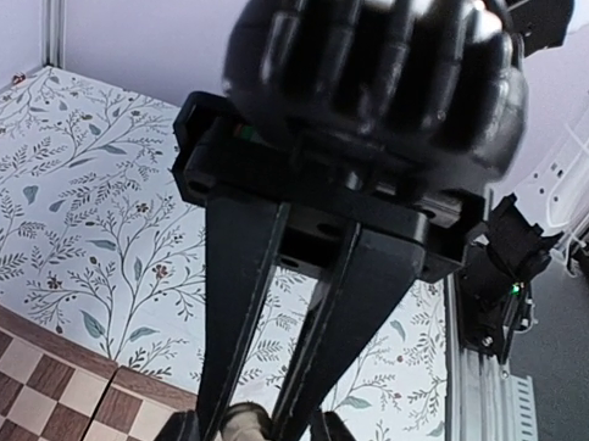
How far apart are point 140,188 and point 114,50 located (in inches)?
13.24

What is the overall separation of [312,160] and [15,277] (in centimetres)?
35.0

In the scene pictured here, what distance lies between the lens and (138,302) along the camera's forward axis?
0.361m

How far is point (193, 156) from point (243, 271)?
0.114 feet

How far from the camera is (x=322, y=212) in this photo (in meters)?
0.110

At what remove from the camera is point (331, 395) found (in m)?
0.358

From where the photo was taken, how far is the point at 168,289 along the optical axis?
38.2cm

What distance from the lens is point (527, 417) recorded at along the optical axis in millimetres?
397

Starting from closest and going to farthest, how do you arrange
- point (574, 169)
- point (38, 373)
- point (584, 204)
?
point (38, 373) → point (574, 169) → point (584, 204)

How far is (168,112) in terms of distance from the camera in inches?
23.43

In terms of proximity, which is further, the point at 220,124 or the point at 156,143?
the point at 156,143

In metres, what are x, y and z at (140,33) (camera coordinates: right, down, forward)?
(-0.249, -0.311, 0.606)

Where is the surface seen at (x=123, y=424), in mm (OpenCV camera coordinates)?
(-120, 148, 257)

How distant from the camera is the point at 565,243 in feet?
2.208

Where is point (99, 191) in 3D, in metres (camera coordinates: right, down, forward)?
(-0.223, -0.033, 0.439)

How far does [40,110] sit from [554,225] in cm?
67.8

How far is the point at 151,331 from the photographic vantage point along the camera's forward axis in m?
0.345

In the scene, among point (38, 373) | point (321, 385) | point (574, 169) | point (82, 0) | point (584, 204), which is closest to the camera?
point (321, 385)

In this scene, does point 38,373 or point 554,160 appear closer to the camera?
point 38,373

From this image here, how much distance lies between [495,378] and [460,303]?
10.4cm

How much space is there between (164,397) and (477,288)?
1.297 feet

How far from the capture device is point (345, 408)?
0.352 m
